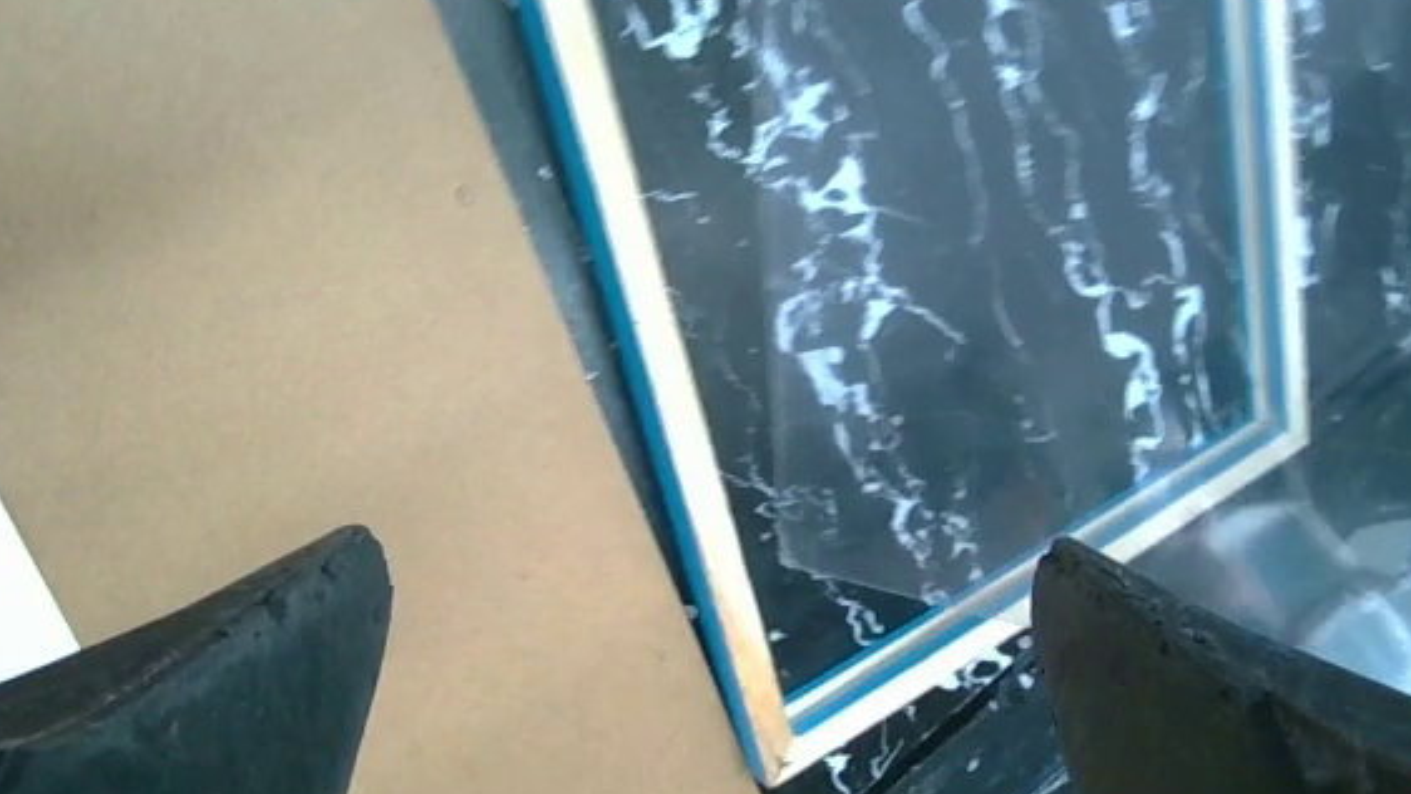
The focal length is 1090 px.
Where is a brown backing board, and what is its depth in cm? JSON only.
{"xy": [111, 54], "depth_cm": 27.4}
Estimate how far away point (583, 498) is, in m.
0.37
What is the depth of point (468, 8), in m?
0.32
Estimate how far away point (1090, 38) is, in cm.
44.5
